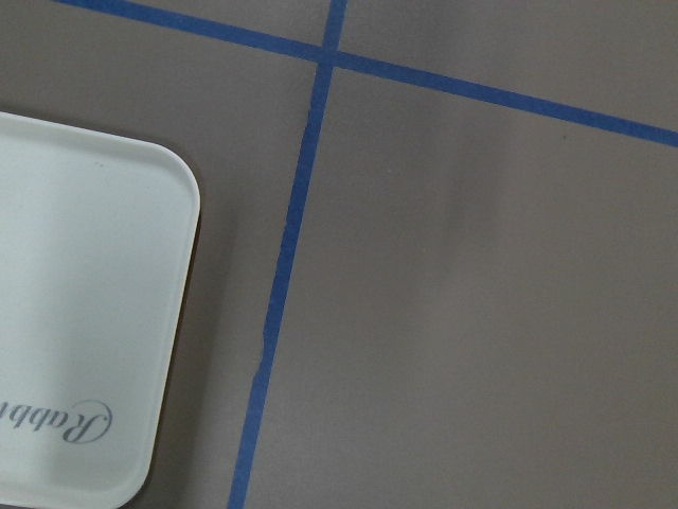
Query: At what distance from the camera does the spot at (638, 84) appear?
Result: 32.7 cm
Query: Quick one: depth of the spot at (15, 18)?
Result: 29.3 cm
Query: At what distance from the camera does the spot at (550, 213) appear?
Result: 32.3 cm
Query: Please report the distance between the lens and the spot at (267, 433).
Result: 30.9 cm
Query: In this picture, how far from the camera is the spot at (64, 425)?
Result: 29.5 cm
Query: What distance separates the spot at (396, 115) from the camera?
Result: 31.4 cm
